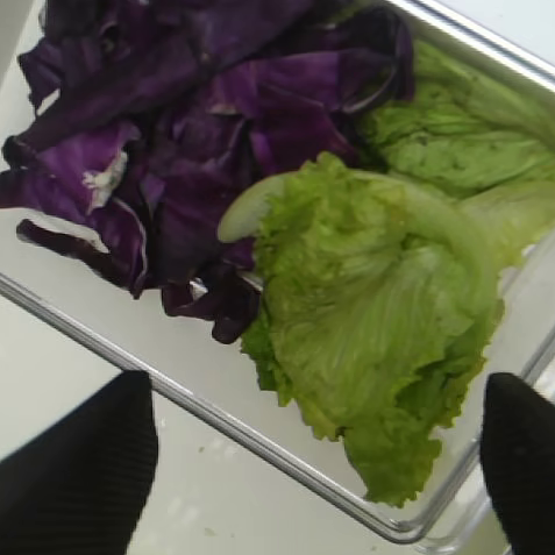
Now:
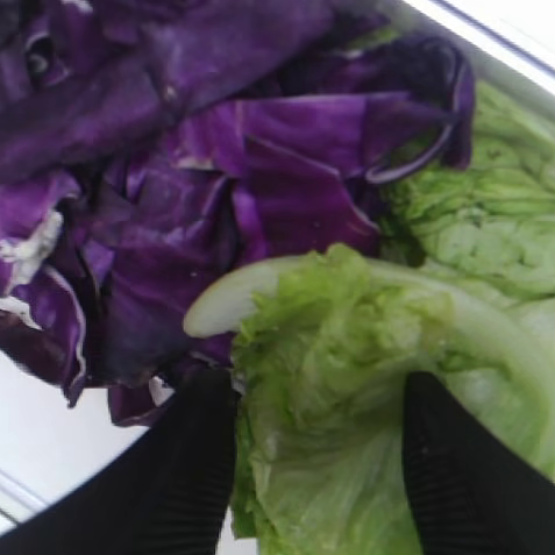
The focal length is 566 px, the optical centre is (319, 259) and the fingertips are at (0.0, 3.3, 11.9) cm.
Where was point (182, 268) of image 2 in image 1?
[214, 191]
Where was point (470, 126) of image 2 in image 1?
[411, 69]
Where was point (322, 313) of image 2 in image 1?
[316, 207]
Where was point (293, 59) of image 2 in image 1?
[289, 29]
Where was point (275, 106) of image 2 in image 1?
[277, 62]
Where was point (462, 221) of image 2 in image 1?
[413, 141]
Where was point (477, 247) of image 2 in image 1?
[424, 158]
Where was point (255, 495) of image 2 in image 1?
[274, 358]
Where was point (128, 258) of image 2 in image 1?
[175, 185]
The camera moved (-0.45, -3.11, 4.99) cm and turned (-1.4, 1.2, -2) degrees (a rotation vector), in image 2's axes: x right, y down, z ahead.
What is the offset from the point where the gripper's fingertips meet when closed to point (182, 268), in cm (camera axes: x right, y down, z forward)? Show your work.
Same point in image 1: (214, 191)
Lens distortion: small
Without the rotation = (214, 191) rotated by (1.4, -1.2, 2) degrees = (204, 173)
Parallax in y = 173 − 268 = -95 px
Pixels from centre = 173 − 259 = -86 px
Depth = (focal length × move down − pixels from centre × move ahead) ÷ parallax = (566 × (-3.11) − (-86) × 4.99) ÷ (-95) = (-1760.26 − (-429.14)) ÷ (-95) = -1331.12 ÷ (-95) = 14.0 cm
Right of the camera = (x − centre x) × depth ÷ focal length = (182 − 319) × 14.0 ÷ 566 = -3.4 cm
Down from the camera = (y − centre y) × depth ÷ focal length = (268 − 259) × 14.0 ÷ 566 = 0.2 cm
From the fingertips = (right, down, depth) − fingertips = (-3.4, 0.2, 14.0) − (0.0, 3.3, 11.9) = (-3.4, -3.1, 2.1) cm
Would the fingertips close on that exact spot? no
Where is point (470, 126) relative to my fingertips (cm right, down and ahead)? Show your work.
Same point in image 1: (411, 69)
Lens distortion: small
Without the rotation = (411, 69) rotated by (1.4, -1.2, 2) degrees = (406, 57)
Parallax in y = 57 − 126 = -69 px
Pixels from centre = 57 − 259 = -202 px
Depth = (focal length × move down − pixels from centre × move ahead) ÷ parallax = (566 × (-3.11) − (-202) × 4.99) ÷ (-69) = (-1760.26 − (-1007.98)) ÷ (-69) = -752.28 ÷ (-69) = 10.9 cm
Right of the camera = (x − centre x) × depth ÷ focal length = (470 − 319) × 10.9 ÷ 566 = 2.9 cm
Down from the camera = (y − centre y) × depth ÷ focal length = (126 − 259) × 10.9 ÷ 566 = -2.6 cm
From the fingertips = (right, down, depth) − fingertips = (2.9, -2.6, 10.9) − (0.0, 3.3, 11.9) = (2.9, -5.9, -1.0) cm
Would the fingertips close on that exact spot? no
